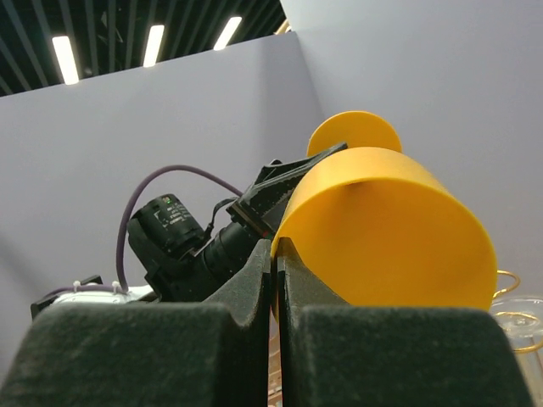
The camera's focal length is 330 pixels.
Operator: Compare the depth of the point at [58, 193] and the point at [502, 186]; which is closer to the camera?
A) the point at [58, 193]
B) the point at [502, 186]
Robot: B)
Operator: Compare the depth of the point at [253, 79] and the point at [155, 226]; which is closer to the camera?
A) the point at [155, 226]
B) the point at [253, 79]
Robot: A)
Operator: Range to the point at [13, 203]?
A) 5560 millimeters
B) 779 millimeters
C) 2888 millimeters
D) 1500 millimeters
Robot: B)
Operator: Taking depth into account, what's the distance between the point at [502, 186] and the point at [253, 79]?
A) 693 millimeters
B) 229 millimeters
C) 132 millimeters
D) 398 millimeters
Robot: A)
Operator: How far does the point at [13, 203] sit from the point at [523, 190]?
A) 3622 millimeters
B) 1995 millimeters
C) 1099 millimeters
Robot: C)
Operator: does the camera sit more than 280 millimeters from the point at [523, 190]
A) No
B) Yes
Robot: B)
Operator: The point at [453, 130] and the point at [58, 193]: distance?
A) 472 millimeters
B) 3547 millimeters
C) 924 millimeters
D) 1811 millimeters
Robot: C)
